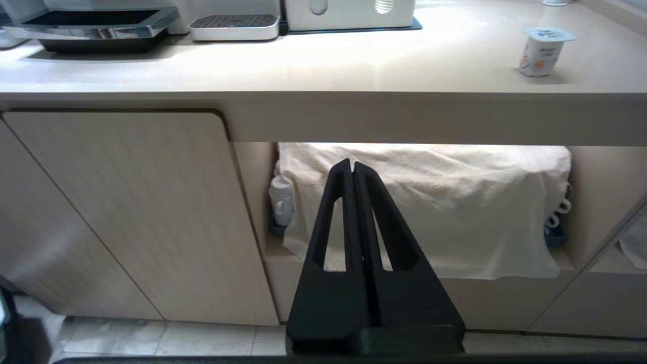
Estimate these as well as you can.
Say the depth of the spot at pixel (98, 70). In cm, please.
62 cm
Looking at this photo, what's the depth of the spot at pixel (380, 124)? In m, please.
0.56 m
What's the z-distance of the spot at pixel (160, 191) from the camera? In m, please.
0.69 m
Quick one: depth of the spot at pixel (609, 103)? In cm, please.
51 cm
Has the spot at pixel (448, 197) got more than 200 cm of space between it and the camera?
no
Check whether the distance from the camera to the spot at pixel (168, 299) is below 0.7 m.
no
